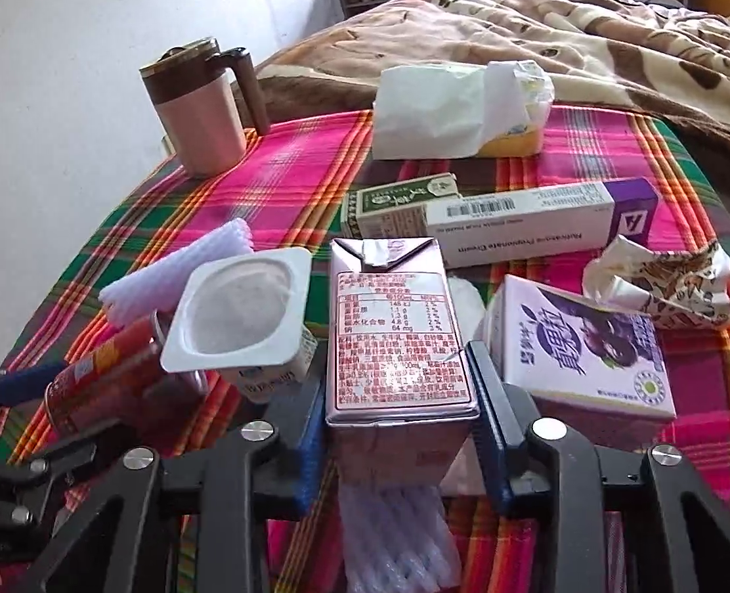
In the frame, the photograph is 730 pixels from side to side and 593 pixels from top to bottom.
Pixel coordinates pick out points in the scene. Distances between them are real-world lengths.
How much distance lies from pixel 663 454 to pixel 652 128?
1.138 ft

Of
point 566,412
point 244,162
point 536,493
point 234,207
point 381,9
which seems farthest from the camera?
point 381,9

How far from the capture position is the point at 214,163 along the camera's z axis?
0.373 meters

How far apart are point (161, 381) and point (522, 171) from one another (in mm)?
267

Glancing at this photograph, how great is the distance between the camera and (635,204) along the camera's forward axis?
176 millimetres

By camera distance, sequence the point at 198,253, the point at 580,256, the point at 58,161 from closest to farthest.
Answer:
1. the point at 580,256
2. the point at 198,253
3. the point at 58,161

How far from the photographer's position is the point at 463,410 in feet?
0.296

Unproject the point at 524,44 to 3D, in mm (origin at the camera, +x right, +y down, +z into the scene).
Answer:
(314, -496, 646)

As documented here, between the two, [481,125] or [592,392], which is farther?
[481,125]

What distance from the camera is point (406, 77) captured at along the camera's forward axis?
11.16 inches

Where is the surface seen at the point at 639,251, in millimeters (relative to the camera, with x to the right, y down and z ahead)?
(128, -18, 157)

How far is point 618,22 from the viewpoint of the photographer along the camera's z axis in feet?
1.952

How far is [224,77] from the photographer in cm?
33.3

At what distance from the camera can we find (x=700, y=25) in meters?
0.557

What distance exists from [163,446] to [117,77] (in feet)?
4.203

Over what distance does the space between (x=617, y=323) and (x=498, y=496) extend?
0.301ft

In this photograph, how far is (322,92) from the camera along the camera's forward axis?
54.7cm

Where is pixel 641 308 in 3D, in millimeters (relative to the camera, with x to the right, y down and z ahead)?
(121, 8, 148)

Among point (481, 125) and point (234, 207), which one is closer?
point (481, 125)

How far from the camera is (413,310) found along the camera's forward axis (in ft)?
0.365

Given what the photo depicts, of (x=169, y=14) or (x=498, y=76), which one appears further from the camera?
(x=169, y=14)

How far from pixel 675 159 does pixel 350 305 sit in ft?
0.993

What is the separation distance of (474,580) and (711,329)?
16.3 centimetres
